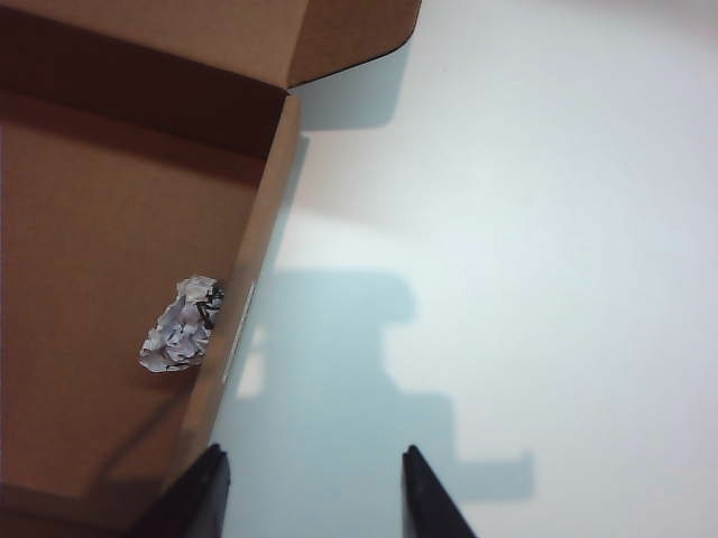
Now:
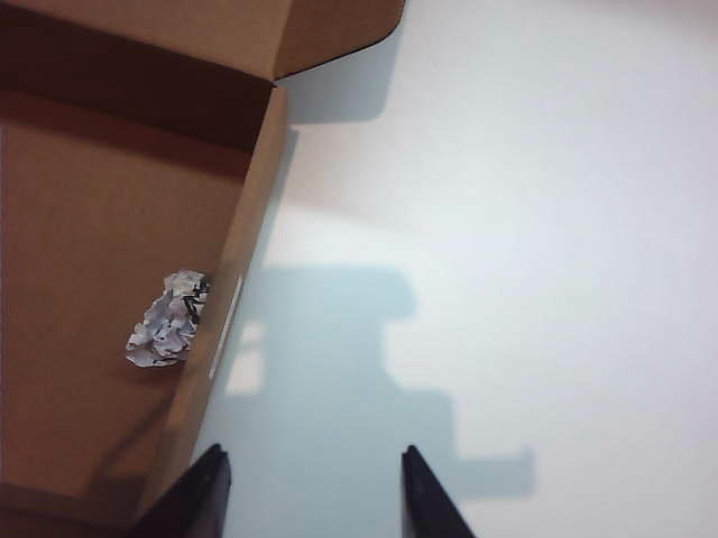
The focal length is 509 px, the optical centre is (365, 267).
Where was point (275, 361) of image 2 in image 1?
[285, 366]
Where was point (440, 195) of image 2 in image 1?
[449, 202]
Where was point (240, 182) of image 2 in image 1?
[253, 189]
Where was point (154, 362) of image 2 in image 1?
[167, 367]
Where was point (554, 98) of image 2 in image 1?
[563, 105]
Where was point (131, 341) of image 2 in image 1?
[145, 346]
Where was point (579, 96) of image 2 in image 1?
[588, 104]
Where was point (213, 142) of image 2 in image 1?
[225, 149]
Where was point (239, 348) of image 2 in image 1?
[250, 352]
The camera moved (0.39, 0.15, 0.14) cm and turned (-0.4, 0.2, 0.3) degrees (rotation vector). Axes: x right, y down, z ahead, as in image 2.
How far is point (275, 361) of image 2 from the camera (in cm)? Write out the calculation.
Match in image 1: (285, 366)
Lens distortion: small
With the camera's turn undone = (285, 366) rotated by (0.4, -0.2, -0.3) degrees = (284, 363)
Parallax in x = 284 − 275 = 9 px, too small to triangulate
Depth by eye ≈ 24.0 cm
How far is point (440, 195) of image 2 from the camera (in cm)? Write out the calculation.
Match in image 1: (449, 202)
Lens distortion: small
With the camera's turn undone = (449, 202) rotated by (0.4, -0.2, -0.3) degrees = (447, 198)
Parallax in x = 447 − 440 = 7 px, too small to triangulate
Depth by eye ≈ 27.7 cm
